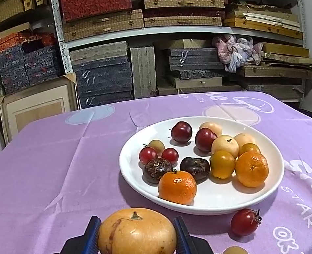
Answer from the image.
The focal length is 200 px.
Estimate how far the large yellow-orange fruit near <136, 240> lies from the white plate near <206, 200> in the physical scene. Use mm. -> ~177 mm
What's the length of the vector from the purple printed cloth near <58, 176> to the red tomato near <244, 222> in mm? -> approx 314 mm
ok so the purple printed cloth near <58, 176> and point <29, 41>, which one is further away from the camera in this shot -> Point <29, 41> sits farther back.
Given 100 mm, is the white plate near <206, 200> nearer the camera than that? True or false? -> False.
Along the viewing direction, how far away is the red tomato near <244, 222> in mm? -> I'd say 183 mm.
what is distance between point <173, 108> and point <223, 47>
Use mm. -> ~996 mm
Estimate depth: the large yellow-orange fruit near <136, 240>. Use mm. -> The camera is 85 mm from the large yellow-orange fruit near <136, 240>.
How much distance separates the camera from point <115, 181> in mm? -> It's about 306 mm away.
